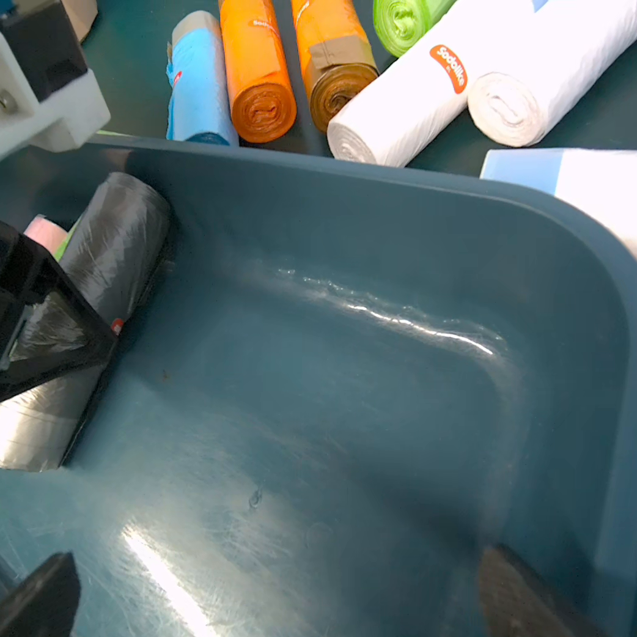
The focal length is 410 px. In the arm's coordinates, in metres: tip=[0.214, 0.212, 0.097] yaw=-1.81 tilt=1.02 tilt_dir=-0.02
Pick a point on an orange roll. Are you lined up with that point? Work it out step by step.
Orange roll: pixel (257, 62)
Spot straight below the gripper: (346, 593)
Error right in the image ~ -0.027 m
Error up in the image ~ 0.295 m
Image right, in the arm's axes = (cos(yaw), sin(yaw)) = (cos(-1.81), sin(-1.81)) = (-0.237, -0.972)
Image up, in the arm's axes = (-sin(yaw), cos(yaw)) = (0.972, -0.237)
Move = error right * image right + error up * image up = -0.027 * (-0.237, -0.972) + 0.295 * (0.972, -0.237) = (0.293, -0.044) m
New position = tip + move = (0.214, 0.212) + (0.293, -0.044) = (0.507, 0.168) m
Distance to move = sqrt(0.293**2 + (-0.044)**2) = 0.296 m
Lined up (within 0.02 m)? 0.296 >= 0.02, so no
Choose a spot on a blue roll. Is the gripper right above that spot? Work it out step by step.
Blue roll: pixel (199, 103)
Spot straight below the gripper: (346, 593)
Error right in the image ~ -0.070 m
Error up in the image ~ 0.280 m
Image right, in the arm's axes = (cos(yaw), sin(yaw)) = (cos(-1.81), sin(-1.81)) = (-0.237, -0.972)
Image up, in the arm's axes = (-sin(yaw), cos(yaw)) = (0.972, -0.237)
Move = error right * image right + error up * image up = -0.070 * (-0.237, -0.972) + 0.280 * (0.972, -0.237) = (0.289, 0.002) m
New position = tip + move = (0.214, 0.212) + (0.289, 0.002) = (0.503, 0.214) m
Distance to move = sqrt(0.289**2 + 0.002**2) = 0.289 m
Lined up (within 0.02 m)? 0.289 >= 0.02, so no
